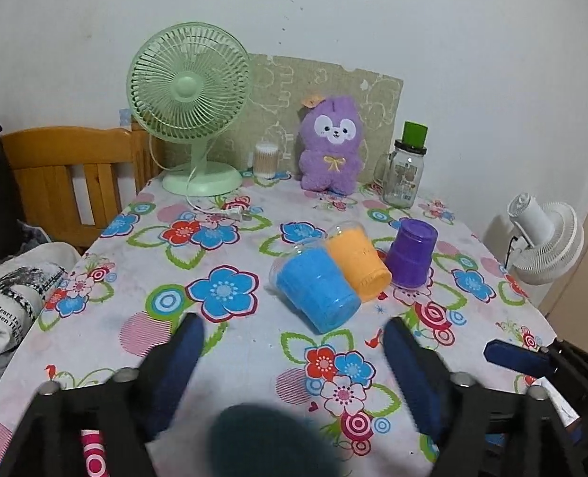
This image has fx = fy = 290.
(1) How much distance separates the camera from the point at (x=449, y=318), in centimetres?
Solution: roughly 32.8 centimetres
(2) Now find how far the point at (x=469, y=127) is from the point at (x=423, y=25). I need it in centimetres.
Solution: roughly 31.1 centimetres
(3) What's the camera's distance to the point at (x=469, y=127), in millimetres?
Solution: roughly 665 millimetres
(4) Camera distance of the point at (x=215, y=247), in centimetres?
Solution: roughly 40.4 centimetres
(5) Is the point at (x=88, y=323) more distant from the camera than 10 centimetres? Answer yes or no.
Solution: yes
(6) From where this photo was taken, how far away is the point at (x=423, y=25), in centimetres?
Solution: roughly 52.1 centimetres
